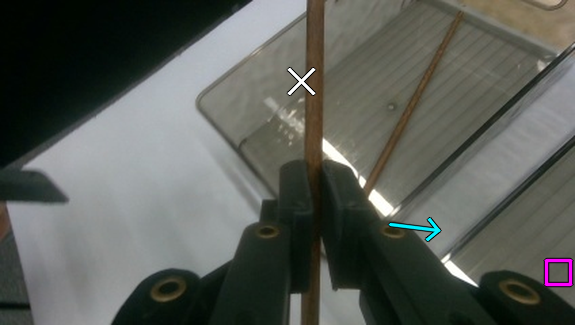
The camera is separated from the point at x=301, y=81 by 27.9 cm.
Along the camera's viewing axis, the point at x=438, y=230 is 21.1 cm out.
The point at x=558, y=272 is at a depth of 18.5 cm.
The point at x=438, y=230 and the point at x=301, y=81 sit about 17.1 cm from each other.
